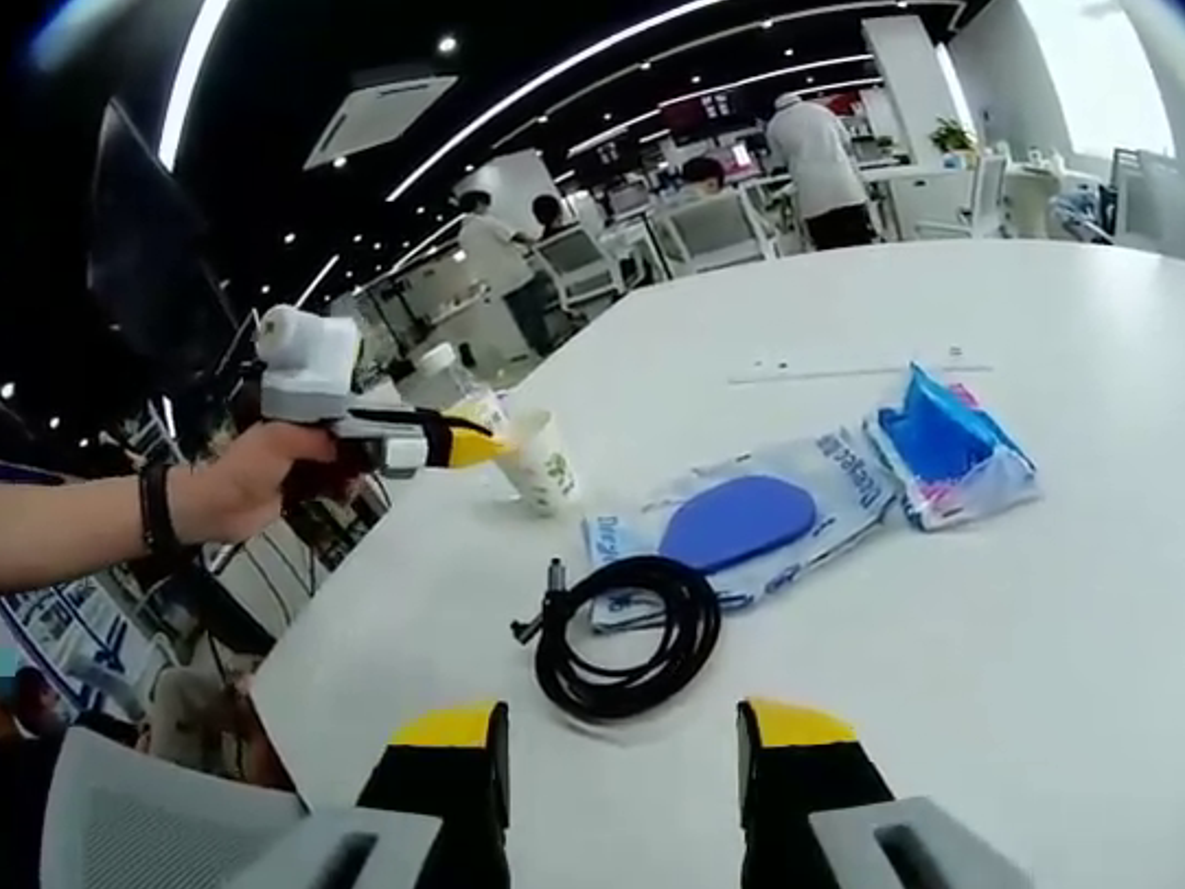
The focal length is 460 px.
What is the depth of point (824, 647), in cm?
21.8
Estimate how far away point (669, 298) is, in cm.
90.2
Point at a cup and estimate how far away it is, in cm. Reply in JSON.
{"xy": [535, 463], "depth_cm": 39.7}
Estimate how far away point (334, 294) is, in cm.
457.9
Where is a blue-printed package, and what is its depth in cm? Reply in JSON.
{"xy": [953, 460], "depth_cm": 24.4}
